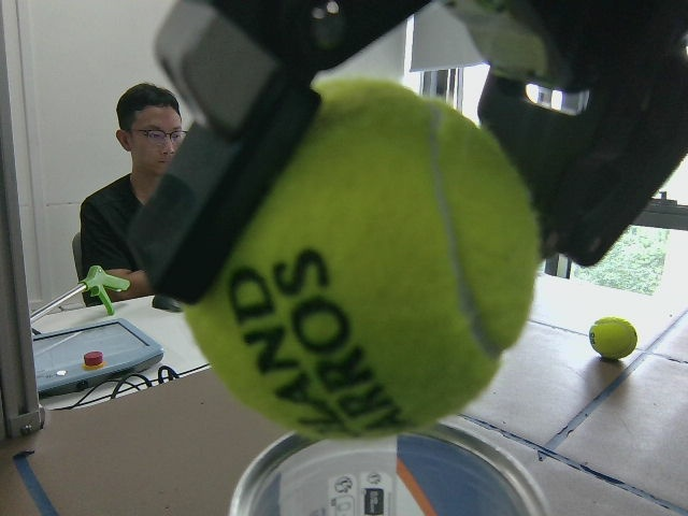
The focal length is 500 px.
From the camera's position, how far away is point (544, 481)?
1.560ft

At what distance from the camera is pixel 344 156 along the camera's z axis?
86mm

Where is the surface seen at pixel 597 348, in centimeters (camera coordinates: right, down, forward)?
(39.1, 13.6, 77.3)

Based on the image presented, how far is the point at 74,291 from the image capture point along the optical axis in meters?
1.07

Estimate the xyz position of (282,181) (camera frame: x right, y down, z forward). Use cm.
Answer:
(-1.1, -1.4, 8.6)

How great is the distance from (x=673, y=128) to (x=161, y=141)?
5.122 feet

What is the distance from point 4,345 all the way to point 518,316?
0.53 metres

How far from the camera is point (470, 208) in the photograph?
0.293 ft

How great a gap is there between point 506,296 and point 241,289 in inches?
2.01

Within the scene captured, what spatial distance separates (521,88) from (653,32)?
0.04 metres

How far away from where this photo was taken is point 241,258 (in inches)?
3.45

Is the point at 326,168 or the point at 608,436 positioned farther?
the point at 608,436

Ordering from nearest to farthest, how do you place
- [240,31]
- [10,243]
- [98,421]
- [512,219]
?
1. [240,31]
2. [512,219]
3. [10,243]
4. [98,421]

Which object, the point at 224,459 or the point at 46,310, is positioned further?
the point at 46,310

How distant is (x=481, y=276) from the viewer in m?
0.10

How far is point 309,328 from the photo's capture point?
0.297 feet

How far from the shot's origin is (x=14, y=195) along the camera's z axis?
1.525 feet

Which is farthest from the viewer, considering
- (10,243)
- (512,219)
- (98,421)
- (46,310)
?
(46,310)

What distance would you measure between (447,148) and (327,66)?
2.6 centimetres

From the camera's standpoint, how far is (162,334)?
3.521 ft

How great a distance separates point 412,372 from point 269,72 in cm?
5.9

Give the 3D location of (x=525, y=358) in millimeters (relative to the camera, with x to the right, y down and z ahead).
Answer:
(277, 150, 768)

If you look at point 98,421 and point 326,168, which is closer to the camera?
point 326,168
